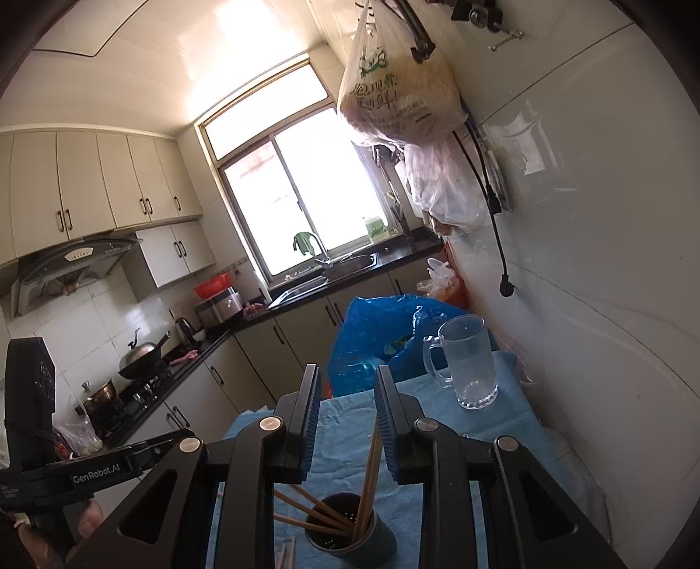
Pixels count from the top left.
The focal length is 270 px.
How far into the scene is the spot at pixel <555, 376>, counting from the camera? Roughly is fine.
I'd estimate 0.42 m.
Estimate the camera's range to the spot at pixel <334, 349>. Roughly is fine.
Depth: 0.81 m.
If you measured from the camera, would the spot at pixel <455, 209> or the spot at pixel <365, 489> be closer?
Going with the spot at pixel <365, 489>.
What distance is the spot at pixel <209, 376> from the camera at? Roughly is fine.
Maybe 1.37 m.
